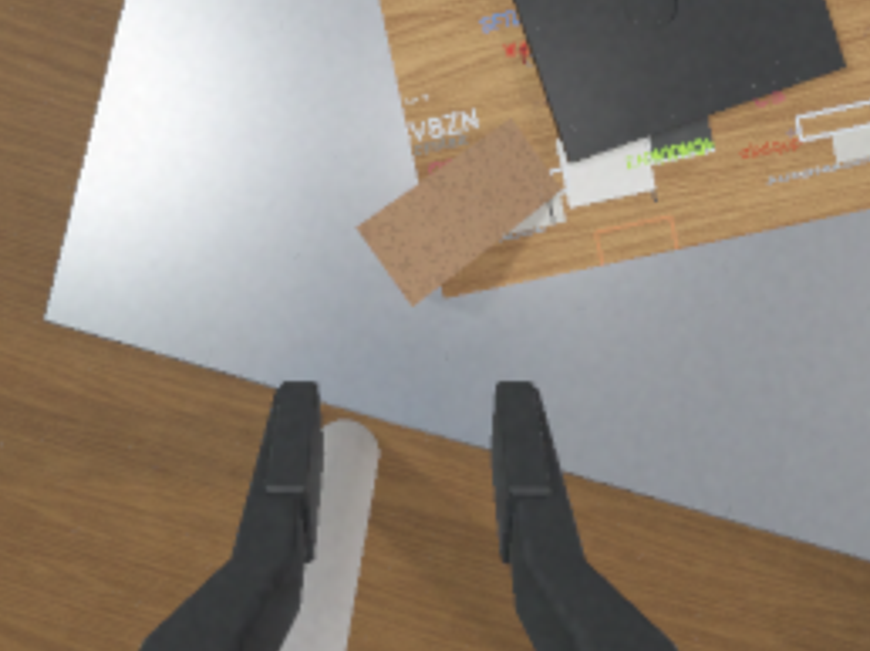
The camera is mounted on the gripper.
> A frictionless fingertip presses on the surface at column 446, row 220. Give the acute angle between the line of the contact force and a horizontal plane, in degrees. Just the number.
62
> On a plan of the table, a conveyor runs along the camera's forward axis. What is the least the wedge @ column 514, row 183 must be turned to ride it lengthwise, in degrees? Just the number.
59
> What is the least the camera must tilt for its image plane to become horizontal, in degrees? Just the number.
9
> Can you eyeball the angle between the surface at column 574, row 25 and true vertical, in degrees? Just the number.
90
